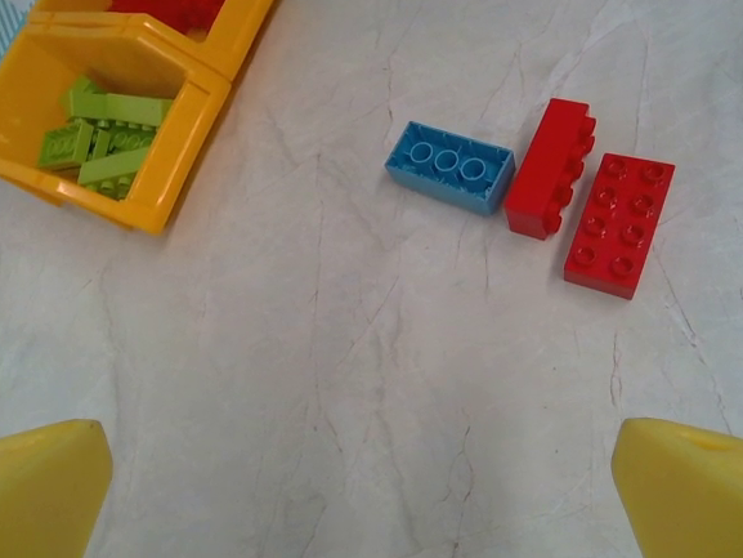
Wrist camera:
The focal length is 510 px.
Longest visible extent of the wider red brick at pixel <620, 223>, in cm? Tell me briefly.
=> 6.6cm or so.
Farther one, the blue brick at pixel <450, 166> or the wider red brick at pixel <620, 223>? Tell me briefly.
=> The blue brick, I'd say.
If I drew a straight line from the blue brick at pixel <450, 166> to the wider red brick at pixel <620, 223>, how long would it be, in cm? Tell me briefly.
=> About 9.4cm apart.
